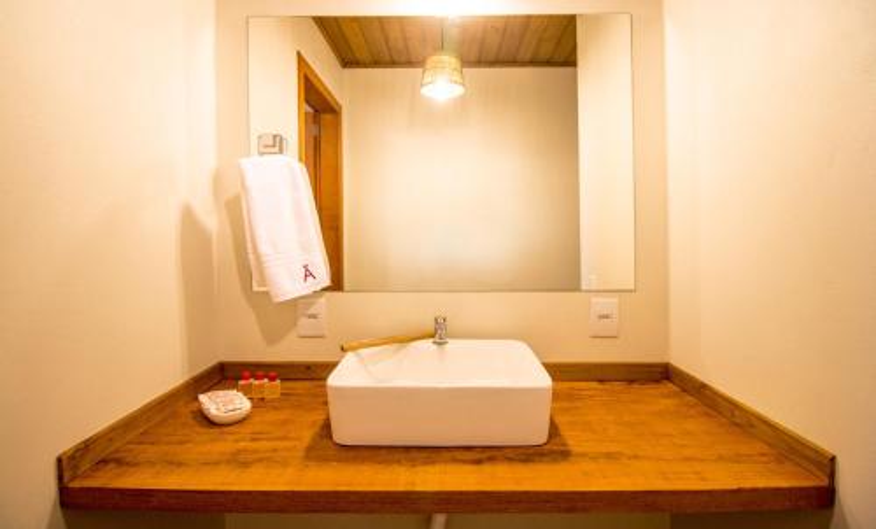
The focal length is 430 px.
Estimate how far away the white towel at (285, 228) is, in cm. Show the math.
Edge pixels: (271, 154), (292, 300)
Real size ≈ 35.8 cm
Size in the image = √((292 − 271)² + (300 − 154)²) = 148 px
Distance = focal length × real size / size in the image = 430 × 35.8 / 148 = 104.0 cm
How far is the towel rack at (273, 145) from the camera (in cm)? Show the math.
Edge pixels: (257, 143), (286, 143)
Real size ≈ 7.9 cm
Size in the image = 286 − 257 = 29 px
Distance = focal length × real size / size in the image = 430 × 7.9 / 29 = 117.1 cm
